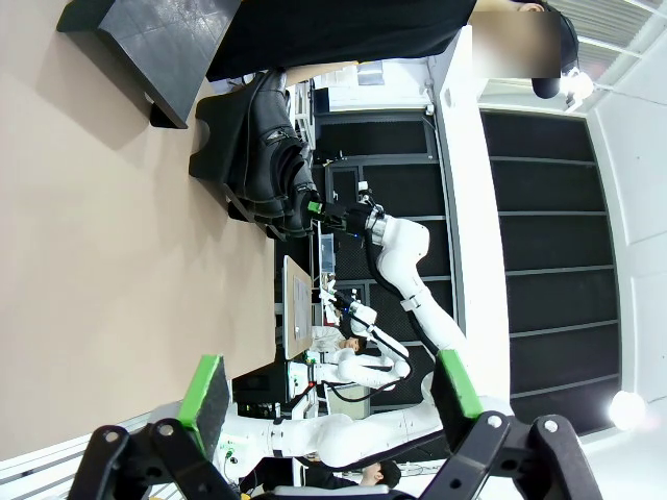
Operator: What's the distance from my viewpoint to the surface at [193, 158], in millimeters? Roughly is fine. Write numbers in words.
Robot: Six hundred twelve millimetres.
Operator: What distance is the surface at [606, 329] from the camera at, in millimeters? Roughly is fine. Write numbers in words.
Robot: Three thousand eight hundred sixty-three millimetres.
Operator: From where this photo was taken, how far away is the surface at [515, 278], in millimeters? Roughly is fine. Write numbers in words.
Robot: Four thousand one hundred seventy-seven millimetres.
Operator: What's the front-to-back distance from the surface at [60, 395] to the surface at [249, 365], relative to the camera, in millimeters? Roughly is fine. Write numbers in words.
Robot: Six hundred forty-two millimetres.
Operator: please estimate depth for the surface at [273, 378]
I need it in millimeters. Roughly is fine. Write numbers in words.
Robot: Two thousand seven millimetres.
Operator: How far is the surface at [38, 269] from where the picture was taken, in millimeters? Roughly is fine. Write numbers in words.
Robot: Two hundred fifty-seven millimetres.
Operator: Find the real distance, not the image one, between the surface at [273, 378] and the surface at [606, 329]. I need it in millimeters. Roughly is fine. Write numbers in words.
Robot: Four thousand two hundred forty-two millimetres.
